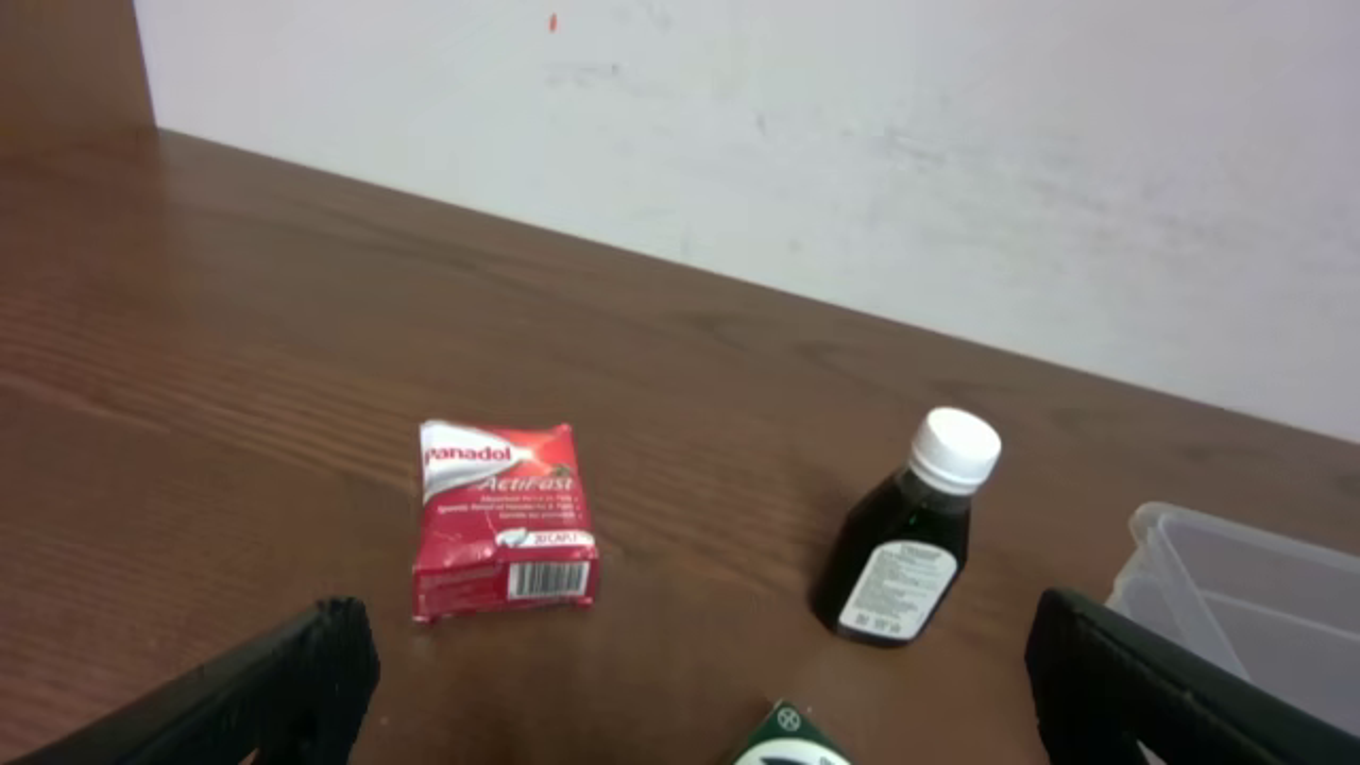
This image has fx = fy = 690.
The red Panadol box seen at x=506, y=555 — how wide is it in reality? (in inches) approx. 2.5 inches
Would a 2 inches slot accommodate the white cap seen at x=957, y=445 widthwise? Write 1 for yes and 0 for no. 1
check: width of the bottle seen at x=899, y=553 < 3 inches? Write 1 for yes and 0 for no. 1
